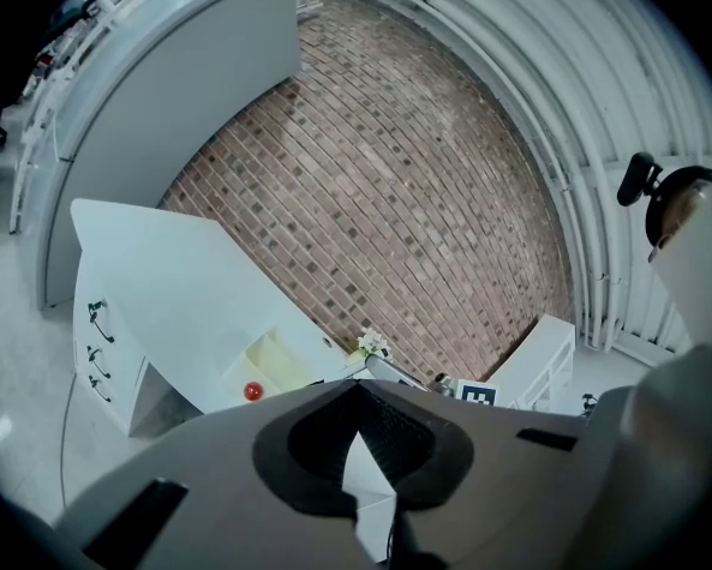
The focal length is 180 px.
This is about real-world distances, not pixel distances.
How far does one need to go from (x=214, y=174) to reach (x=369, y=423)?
101.1 cm

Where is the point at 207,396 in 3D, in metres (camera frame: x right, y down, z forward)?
(-0.228, 0.168, 0.204)

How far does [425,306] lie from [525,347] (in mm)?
860

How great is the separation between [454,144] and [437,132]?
0.347 ft

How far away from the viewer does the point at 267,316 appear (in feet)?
1.722

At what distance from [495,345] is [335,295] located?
1092 millimetres

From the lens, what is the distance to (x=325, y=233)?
2.422 feet

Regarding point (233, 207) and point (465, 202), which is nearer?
point (233, 207)

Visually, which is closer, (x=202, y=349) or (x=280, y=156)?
(x=202, y=349)

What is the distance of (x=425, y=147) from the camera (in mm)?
707

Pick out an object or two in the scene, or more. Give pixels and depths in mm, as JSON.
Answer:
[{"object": "holder", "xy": [274, 360], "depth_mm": 293}]

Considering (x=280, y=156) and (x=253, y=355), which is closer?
(x=253, y=355)

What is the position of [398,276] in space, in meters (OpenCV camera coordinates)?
(0.192, -0.039, 0.814)

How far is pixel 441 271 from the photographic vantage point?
2.739 feet

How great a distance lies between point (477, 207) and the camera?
792 mm

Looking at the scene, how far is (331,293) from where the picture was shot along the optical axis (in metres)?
0.792

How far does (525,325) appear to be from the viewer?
1.003m

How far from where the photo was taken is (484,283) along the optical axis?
2.893 ft
